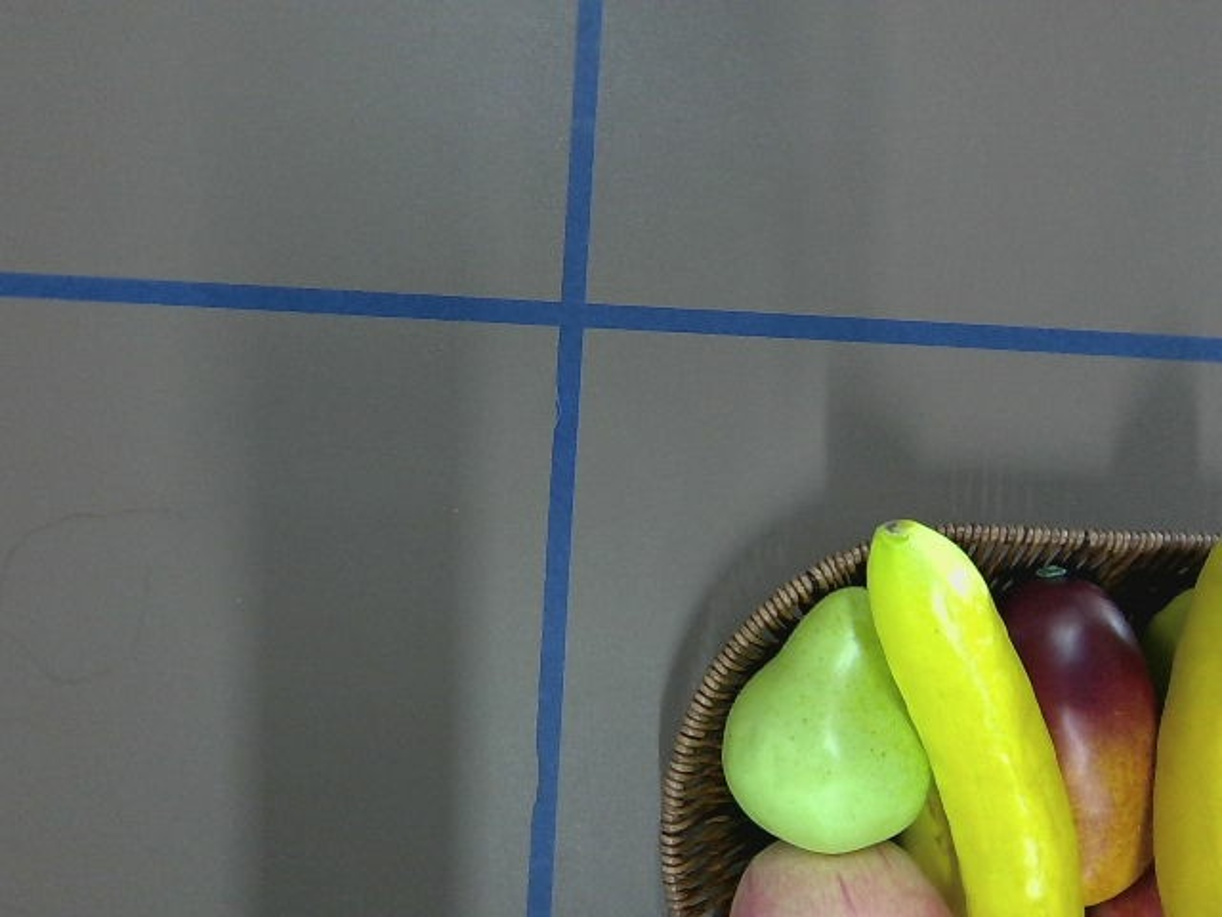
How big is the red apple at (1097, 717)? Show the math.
Physical size ≈ 11.1 cm
Edges: (1054, 567), (1142, 873)
Size in pixels = √((1142 - 1054)² + (873 - 567)²) = 318 px
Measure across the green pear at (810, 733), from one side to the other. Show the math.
Physical size ≈ 6.8 cm
Edges: (722, 765), (902, 700)
Size in pixels = √((902 - 722)² + (765 - 700)²) = 191 px
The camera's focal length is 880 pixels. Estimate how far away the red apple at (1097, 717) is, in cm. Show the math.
Distance = focal length × physical size / size in pixels = 880 × 11.1 / 318 = 30.7 cm
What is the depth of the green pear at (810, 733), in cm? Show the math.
Distance = focal length × physical size / size in pixels = 880 × 6.8 / 191 = 31.3 cm
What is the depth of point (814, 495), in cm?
36.8
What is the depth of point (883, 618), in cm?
28.8
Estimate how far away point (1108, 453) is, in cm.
36.9
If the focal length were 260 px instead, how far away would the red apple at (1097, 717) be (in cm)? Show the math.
Distance = focal length × physical size / size in pixels = 260 × 11.1 / 318 = 9.1 cm
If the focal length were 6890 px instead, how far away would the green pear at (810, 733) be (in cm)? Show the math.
Distance = focal length × physical size / size in pixels = 6890 × 6.8 / 191 = 245.3 cm
